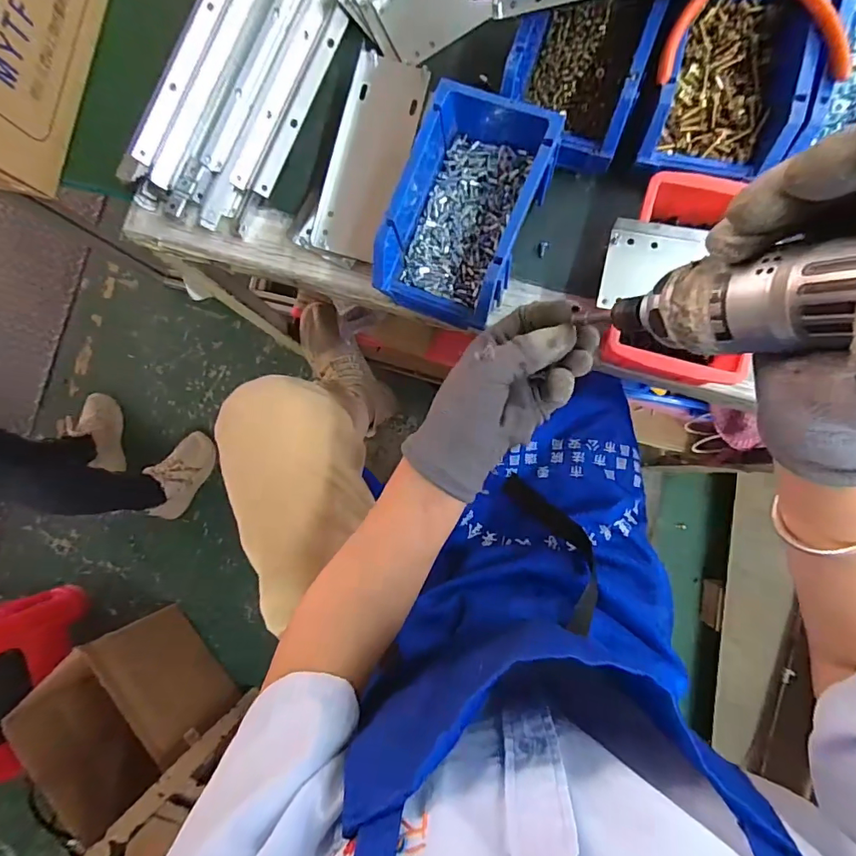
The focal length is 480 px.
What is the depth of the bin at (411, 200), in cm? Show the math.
Edge pixels: (506, 97), (420, 314)
Real size ~ 19.0 cm
Size in pixels = sqrt((506 - 420)**2 + (314 - 97)**2) = 233 px
Depth = focal length * real size / size in pixels = 480 * 19.0 / 233 = 39.1 cm
